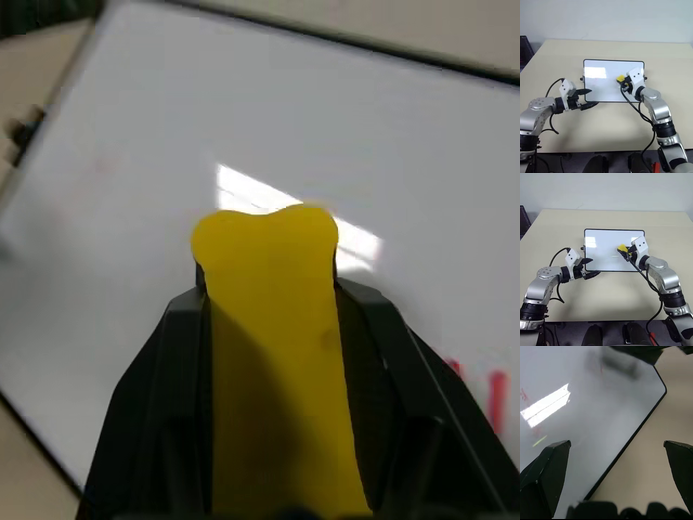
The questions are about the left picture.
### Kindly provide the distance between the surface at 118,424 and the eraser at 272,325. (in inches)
Approx. 1.6 inches.

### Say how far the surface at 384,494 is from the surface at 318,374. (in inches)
Approx. 1.0 inches.

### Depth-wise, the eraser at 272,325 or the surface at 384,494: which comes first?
The surface at 384,494.

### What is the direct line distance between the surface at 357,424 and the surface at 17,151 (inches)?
Approx. 8.3 inches.

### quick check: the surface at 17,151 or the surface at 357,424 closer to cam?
The surface at 357,424.

